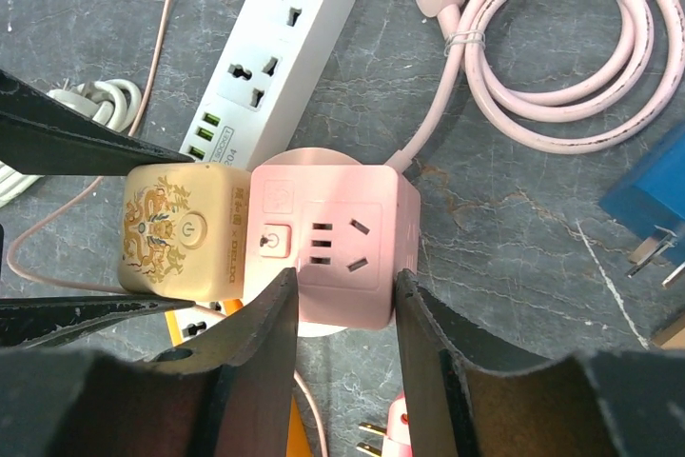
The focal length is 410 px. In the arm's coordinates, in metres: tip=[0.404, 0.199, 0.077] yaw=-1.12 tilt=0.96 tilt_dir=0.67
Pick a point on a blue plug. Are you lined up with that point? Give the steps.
Blue plug: at (682, 200)
Where the gripper would land if it went straight down: (349, 276)
Offset right in the image ≈ 0.112 m
Offset up in the image ≈ 0.026 m
Image right, in the arm's axes = (cos(yaw), sin(yaw)) = (cos(-1.12), sin(-1.12)) = (0.436, -0.900)
Image up, in the arm's axes = (-sin(yaw), cos(yaw)) = (0.900, 0.436)
Move = offset right × image right + offset up × image up = 0.112 × (0.436, -0.900) + 0.026 × (0.900, 0.436) = (0.072, -0.089) m
New position = tip + move = (0.404, 0.199) + (0.072, -0.089) = (0.476, 0.110) m
Length of the move = √(0.072² + (-0.089)²) = 0.114 m
Lined up (within 0.02 m)? 0.114 ≥ 0.02, so no
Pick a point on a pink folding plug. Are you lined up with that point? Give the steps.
Pink folding plug: at (334, 213)
Where the gripper would land if it went straight down: (349, 276)
Offset right in the image ≈ -0.005 m
Offset up in the image ≈ 0.022 m
Image right, in the arm's axes = (cos(yaw), sin(yaw)) = (cos(-1.12), sin(-1.12)) = (0.436, -0.900)
Image up, in the arm's axes = (-sin(yaw), cos(yaw)) = (0.900, 0.436)
Move = offset right × image right + offset up × image up = -0.005 × (0.436, -0.900) + 0.022 × (0.900, 0.436) = (0.018, 0.014) m
New position = tip + move = (0.404, 0.199) + (0.018, 0.014) = (0.422, 0.213) m
Length of the move = √(0.018² + 0.014²) = 0.023 m
Lined up (within 0.02 m)? 0.023 ≥ 0.02, so no
